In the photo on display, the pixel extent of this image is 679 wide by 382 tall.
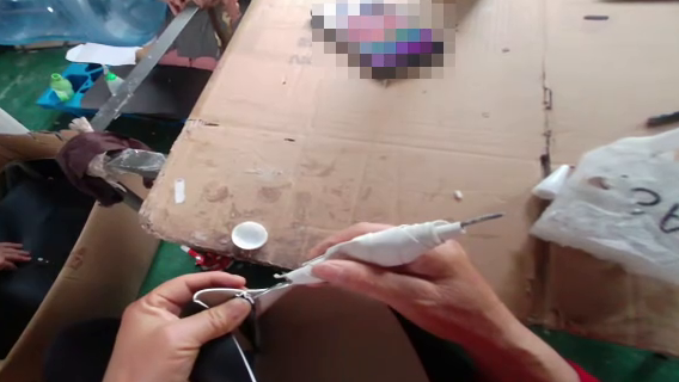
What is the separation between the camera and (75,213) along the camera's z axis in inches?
34.83

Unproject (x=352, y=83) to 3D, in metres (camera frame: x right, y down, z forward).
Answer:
(0.011, -0.150, 0.403)

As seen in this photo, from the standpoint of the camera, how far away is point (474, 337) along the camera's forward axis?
264mm

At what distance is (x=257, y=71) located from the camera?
41.2cm

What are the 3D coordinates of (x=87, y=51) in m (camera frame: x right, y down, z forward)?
(-0.980, -0.737, 1.238)

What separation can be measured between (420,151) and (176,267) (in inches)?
35.06

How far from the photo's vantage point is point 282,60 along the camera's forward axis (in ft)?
1.379

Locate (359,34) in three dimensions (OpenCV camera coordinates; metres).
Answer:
(0.020, -0.233, 0.425)

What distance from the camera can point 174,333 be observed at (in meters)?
0.236

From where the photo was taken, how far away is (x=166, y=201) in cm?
33.8

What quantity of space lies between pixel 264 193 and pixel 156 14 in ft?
1.900

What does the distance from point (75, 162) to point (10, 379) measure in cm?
52.1

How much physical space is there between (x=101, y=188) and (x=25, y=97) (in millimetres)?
1373

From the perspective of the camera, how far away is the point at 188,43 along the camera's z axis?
3.129 ft

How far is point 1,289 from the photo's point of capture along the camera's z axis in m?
0.676

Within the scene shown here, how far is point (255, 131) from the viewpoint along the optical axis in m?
0.375
